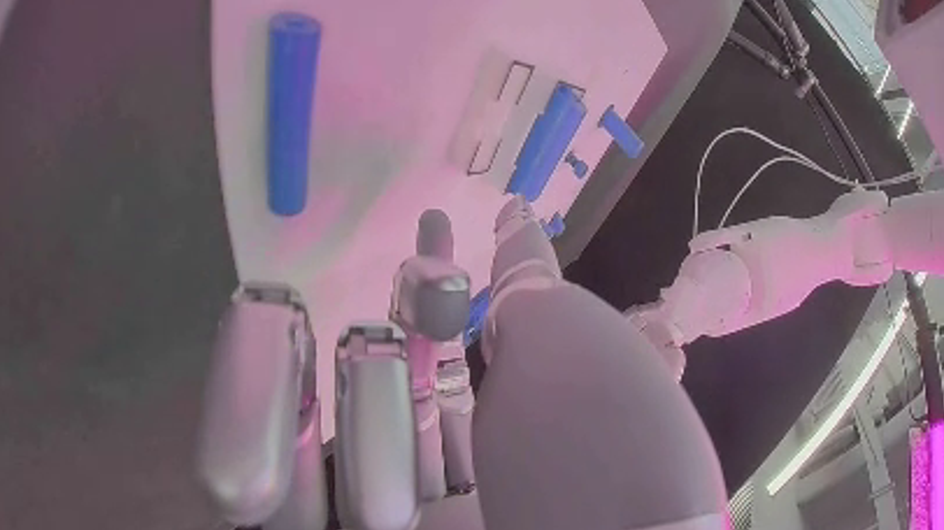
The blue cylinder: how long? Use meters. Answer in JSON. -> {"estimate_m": 0.050}
